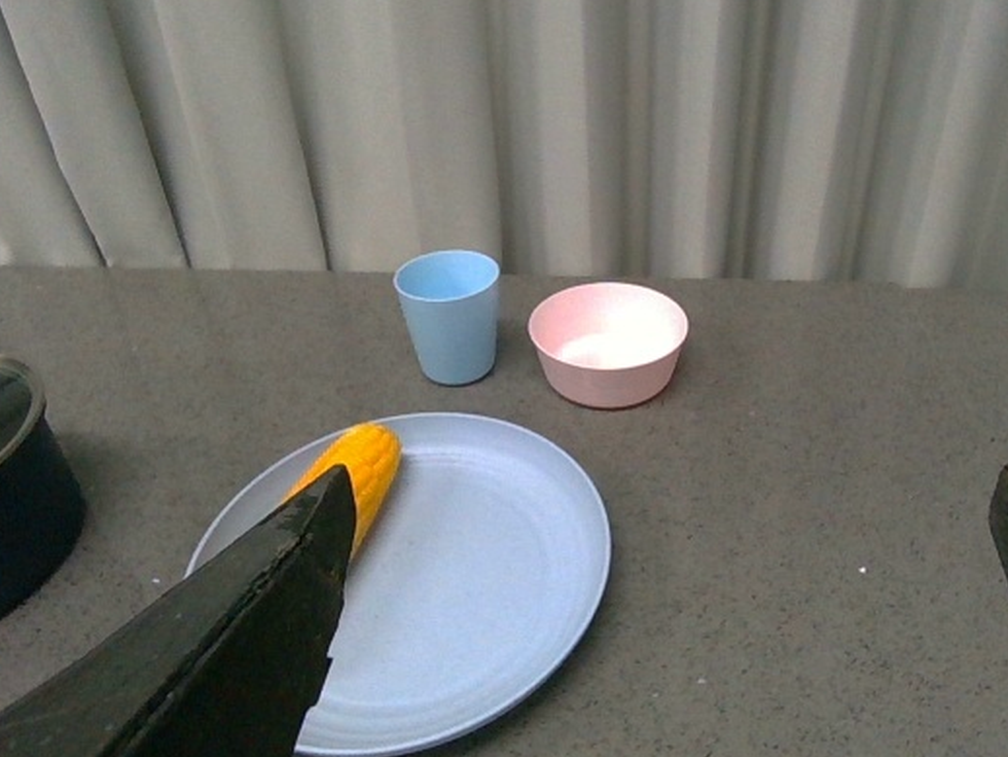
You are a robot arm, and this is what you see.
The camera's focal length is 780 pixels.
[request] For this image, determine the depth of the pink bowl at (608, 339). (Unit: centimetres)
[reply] 63.6cm or so.
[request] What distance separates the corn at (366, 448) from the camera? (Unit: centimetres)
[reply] That's 46.9cm.
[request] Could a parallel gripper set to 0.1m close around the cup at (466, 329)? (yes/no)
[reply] yes
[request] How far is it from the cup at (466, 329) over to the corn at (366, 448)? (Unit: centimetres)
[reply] My estimate is 12.6cm.
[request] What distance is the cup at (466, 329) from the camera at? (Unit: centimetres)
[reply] Close to 56.4cm.
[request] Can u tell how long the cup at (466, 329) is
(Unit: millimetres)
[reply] It measures roughly 104mm.
